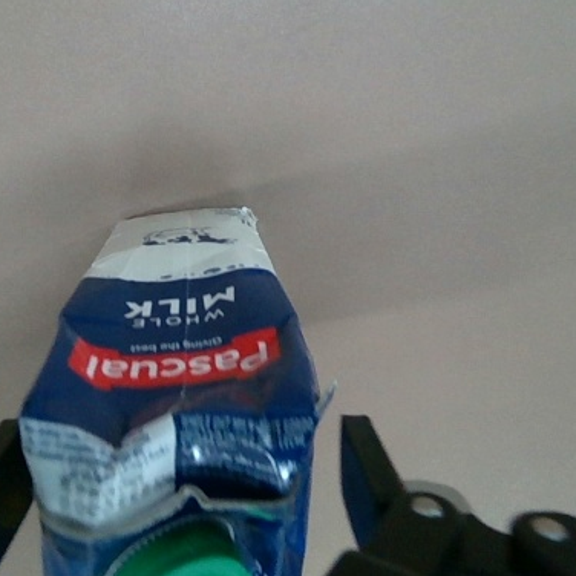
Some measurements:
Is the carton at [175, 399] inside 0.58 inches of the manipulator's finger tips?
no

